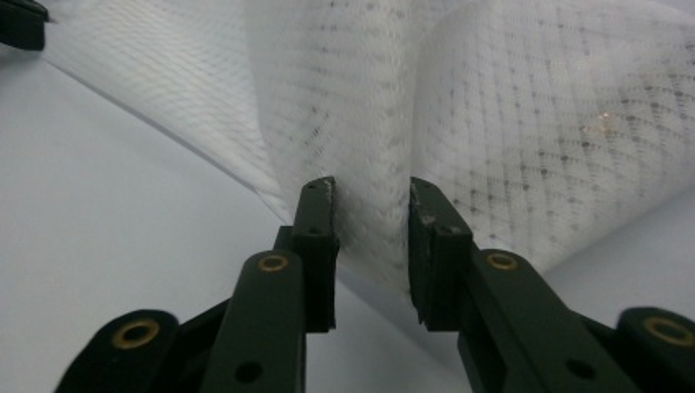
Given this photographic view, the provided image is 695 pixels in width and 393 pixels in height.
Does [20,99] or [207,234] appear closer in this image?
[207,234]

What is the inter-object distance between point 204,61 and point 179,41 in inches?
1.09

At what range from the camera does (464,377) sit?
11.2 centimetres

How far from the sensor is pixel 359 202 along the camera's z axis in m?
0.104

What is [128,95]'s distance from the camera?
19.9cm

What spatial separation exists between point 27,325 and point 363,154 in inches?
6.90

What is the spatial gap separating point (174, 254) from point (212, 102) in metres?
0.080

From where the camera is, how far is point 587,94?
139 mm

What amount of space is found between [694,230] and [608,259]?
28mm

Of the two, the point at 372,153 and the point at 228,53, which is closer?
the point at 372,153

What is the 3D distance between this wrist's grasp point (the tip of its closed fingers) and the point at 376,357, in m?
0.049

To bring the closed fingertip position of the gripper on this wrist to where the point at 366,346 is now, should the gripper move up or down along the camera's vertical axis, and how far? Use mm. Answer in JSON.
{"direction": "down", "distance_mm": 45}

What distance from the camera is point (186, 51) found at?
0.675ft

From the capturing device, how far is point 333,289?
0.255 feet

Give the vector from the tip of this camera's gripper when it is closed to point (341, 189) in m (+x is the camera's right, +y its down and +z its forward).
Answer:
(-0.010, -0.009, 0.003)

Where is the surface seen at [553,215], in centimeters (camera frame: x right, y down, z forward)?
(6.6, 0.6, 11.4)

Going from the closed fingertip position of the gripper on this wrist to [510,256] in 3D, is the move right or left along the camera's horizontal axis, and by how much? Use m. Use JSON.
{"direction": "right", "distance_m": 0.024}

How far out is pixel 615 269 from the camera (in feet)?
0.396

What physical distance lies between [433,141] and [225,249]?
98 millimetres

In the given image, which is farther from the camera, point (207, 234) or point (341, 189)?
point (207, 234)

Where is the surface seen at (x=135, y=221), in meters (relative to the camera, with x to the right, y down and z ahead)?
(-0.100, 0.012, 0.167)

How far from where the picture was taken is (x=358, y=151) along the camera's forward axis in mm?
107

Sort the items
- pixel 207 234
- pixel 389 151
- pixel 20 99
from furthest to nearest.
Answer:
pixel 20 99
pixel 207 234
pixel 389 151

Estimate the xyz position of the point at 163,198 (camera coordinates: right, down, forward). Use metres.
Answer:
(-0.087, 0.001, 0.168)

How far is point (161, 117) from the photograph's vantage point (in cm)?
18.7

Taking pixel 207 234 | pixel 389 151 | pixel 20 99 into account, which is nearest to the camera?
pixel 389 151

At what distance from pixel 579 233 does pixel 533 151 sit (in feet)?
0.124
